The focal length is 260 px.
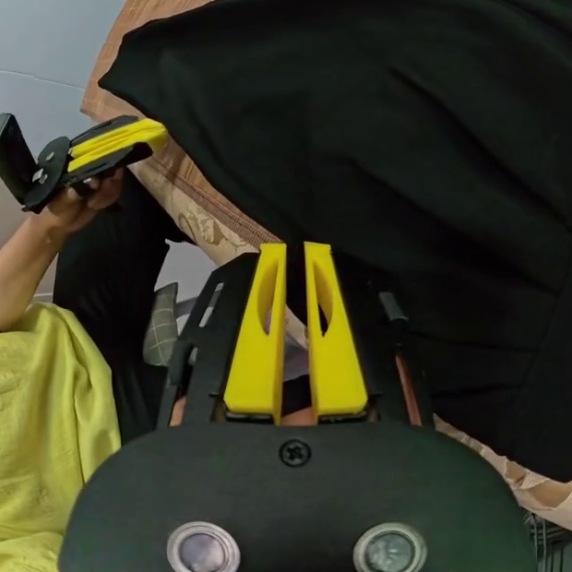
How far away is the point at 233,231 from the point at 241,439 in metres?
0.173

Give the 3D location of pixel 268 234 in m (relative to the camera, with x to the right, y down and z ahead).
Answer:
(-0.013, -0.037, 0.183)

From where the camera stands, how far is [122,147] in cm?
19.4

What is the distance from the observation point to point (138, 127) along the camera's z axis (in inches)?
7.97

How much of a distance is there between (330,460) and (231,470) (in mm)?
20

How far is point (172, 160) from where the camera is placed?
0.788 ft

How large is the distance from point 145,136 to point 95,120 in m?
0.393

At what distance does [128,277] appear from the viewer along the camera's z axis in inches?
18.07

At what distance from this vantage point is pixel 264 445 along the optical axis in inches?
1.96

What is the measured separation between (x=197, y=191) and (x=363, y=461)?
0.237 meters

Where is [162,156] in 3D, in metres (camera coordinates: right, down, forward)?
(-0.144, -0.143, 0.251)

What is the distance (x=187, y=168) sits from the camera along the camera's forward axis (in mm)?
226

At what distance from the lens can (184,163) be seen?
9.00 inches

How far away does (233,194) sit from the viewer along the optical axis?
0.621 ft

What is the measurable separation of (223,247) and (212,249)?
16 millimetres

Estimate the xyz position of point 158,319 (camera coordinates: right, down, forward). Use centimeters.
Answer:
(-27.3, 7.6, 51.5)

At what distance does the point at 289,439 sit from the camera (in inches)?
1.99
